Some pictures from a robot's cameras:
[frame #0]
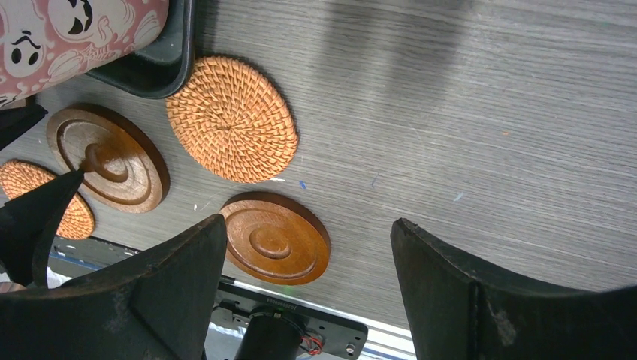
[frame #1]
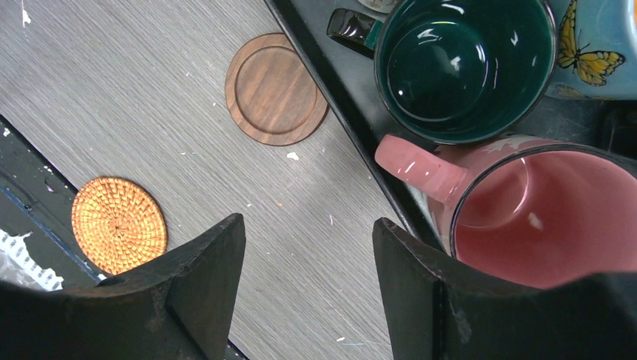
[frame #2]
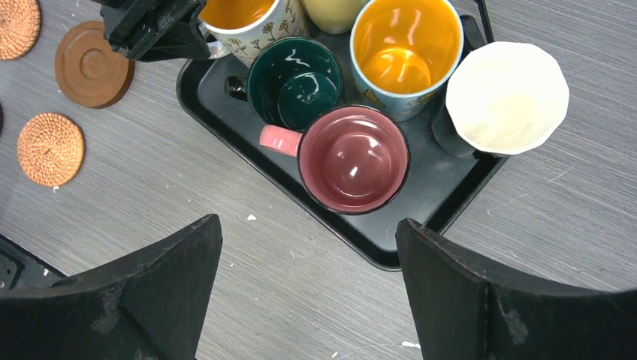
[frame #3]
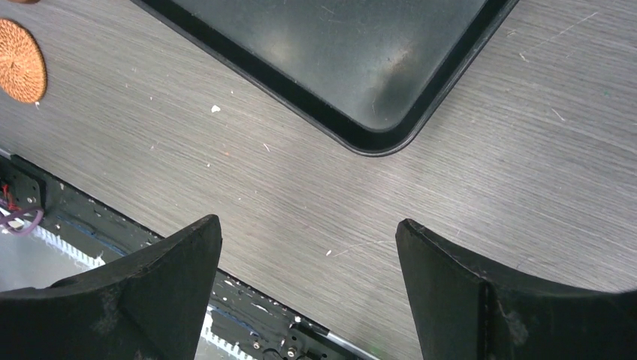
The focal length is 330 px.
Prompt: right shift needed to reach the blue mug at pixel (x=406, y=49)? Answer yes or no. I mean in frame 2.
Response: Yes

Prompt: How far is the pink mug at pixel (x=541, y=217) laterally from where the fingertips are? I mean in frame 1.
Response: Should be 162 millimeters to the right.

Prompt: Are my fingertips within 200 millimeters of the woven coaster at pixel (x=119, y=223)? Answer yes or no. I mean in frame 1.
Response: No

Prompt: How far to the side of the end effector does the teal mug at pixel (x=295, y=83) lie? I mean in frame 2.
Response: Maybe 18 millimeters to the left.

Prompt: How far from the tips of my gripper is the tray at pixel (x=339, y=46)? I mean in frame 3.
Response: That's about 174 millimeters.

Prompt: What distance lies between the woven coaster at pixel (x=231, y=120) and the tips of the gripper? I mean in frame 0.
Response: 116 millimeters in a straight line.

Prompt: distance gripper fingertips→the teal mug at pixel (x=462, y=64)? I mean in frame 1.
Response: Something like 177 millimeters.

